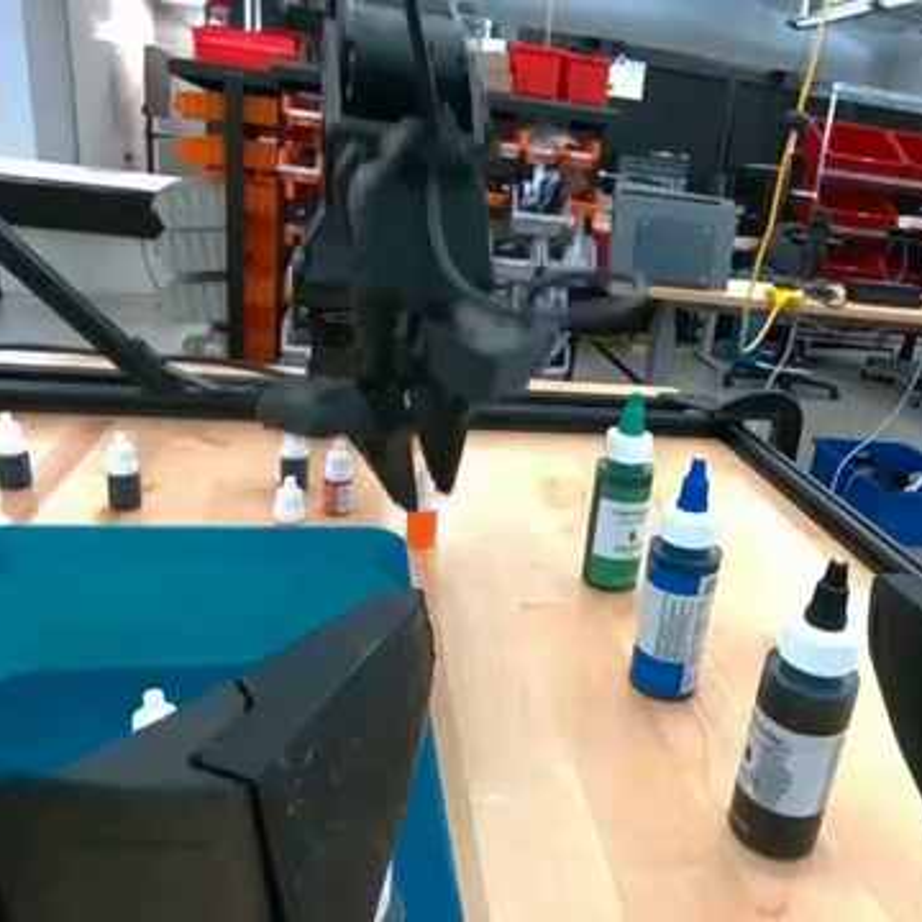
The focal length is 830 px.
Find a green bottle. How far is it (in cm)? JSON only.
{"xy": [613, 546], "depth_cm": 49.8}
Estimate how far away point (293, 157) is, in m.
2.369
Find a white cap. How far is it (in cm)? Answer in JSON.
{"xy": [290, 495], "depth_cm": 53.9}
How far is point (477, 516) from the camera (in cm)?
57.8
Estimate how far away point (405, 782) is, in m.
0.092
